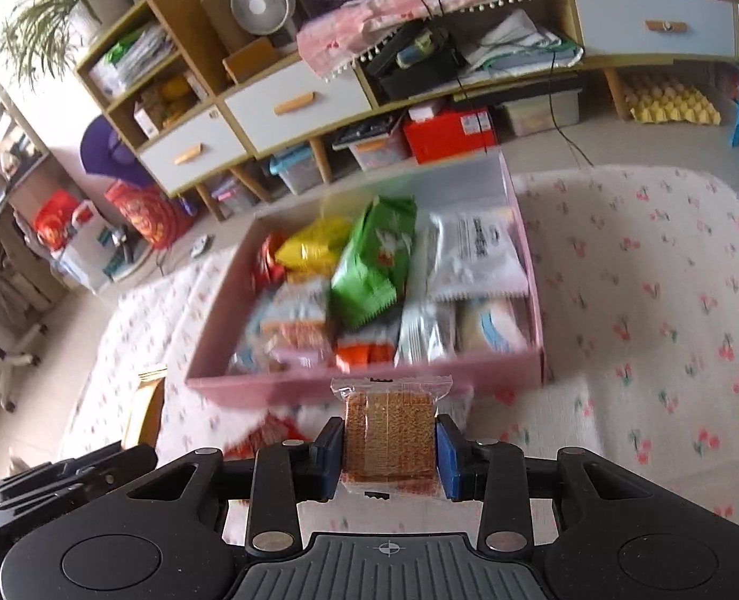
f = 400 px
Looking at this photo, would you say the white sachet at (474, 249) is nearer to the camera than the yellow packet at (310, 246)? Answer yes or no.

yes

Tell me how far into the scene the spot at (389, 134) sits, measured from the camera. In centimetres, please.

97.6 centimetres

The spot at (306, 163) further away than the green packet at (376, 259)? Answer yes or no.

yes

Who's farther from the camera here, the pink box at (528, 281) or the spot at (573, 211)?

the spot at (573, 211)

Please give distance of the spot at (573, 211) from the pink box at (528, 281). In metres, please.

0.115 metres

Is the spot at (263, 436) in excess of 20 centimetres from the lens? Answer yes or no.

yes

